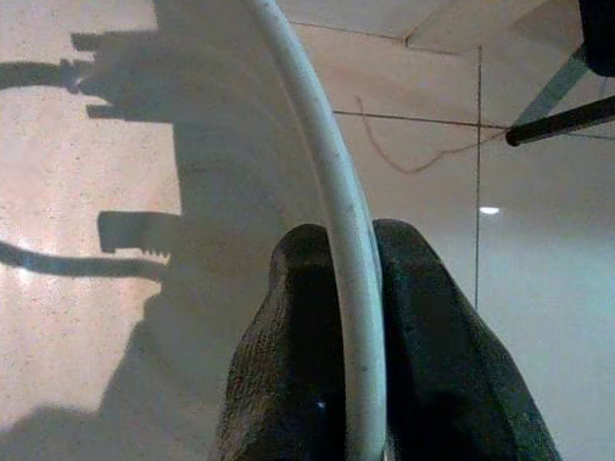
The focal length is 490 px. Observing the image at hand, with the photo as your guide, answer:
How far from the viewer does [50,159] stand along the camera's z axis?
138 mm

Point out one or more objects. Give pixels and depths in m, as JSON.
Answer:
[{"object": "white speckled plate", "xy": [48, 230], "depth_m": 0.141}]

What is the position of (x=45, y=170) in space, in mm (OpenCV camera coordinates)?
(-73, -17, 138)

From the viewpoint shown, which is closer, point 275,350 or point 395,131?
point 275,350

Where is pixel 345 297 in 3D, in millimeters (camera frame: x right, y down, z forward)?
(5, 8, 62)

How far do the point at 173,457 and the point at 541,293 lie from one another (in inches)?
31.04

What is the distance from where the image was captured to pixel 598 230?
827 millimetres

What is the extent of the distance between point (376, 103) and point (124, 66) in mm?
636

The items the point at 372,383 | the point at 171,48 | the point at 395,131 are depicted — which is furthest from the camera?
the point at 395,131

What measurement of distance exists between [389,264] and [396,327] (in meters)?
0.011

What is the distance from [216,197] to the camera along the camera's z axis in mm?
130

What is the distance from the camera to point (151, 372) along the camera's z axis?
13.8 cm

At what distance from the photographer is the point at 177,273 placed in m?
0.138

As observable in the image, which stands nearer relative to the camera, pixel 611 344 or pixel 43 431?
pixel 43 431

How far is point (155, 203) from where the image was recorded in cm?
13.7

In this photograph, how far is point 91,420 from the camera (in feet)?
0.449

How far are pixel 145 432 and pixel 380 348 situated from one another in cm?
9.8

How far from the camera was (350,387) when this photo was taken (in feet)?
0.197
